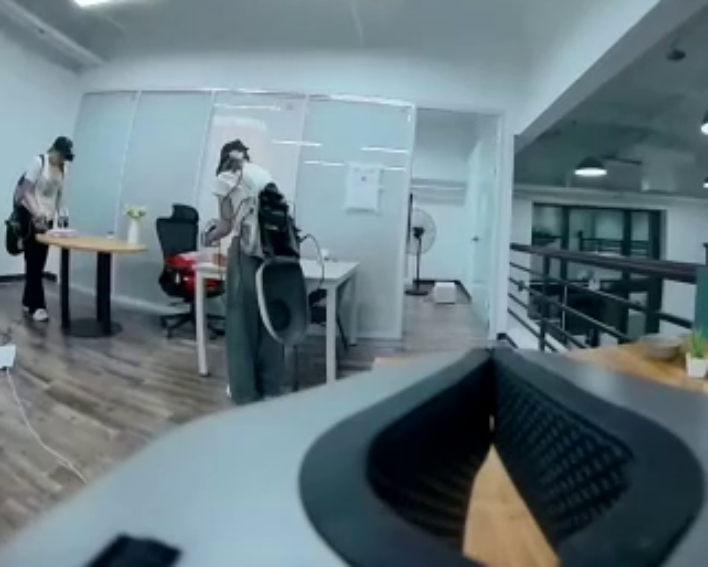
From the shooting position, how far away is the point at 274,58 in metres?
3.292

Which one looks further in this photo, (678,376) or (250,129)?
(250,129)

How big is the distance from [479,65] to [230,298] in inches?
124.56

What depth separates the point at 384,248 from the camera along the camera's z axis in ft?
11.288

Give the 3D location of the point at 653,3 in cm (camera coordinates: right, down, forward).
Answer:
(131.6, -129.5, 73.6)

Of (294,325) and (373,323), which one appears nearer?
(294,325)

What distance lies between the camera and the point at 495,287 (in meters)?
3.353

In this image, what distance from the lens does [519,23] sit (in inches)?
102.44

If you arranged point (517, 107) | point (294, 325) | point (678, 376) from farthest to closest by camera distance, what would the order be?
point (517, 107) > point (294, 325) > point (678, 376)

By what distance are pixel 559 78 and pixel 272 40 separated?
10.215ft

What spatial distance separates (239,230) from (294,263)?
0.349 metres

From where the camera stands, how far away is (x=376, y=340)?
3468 mm

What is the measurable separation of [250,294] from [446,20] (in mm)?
3282

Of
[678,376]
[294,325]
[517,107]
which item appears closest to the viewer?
[678,376]

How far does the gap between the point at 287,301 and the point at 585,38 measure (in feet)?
8.498

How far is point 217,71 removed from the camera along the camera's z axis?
3.453 metres

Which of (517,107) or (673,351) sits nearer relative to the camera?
(673,351)

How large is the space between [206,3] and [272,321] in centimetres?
391.8

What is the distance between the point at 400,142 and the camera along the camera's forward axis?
10.640ft

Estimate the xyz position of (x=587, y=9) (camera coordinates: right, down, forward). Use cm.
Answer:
(145.9, -184.8, 134.4)

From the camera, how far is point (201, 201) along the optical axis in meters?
3.717

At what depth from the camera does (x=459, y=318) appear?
13.283 ft

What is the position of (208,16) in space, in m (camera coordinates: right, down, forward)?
(-2.031, -2.913, 3.334)
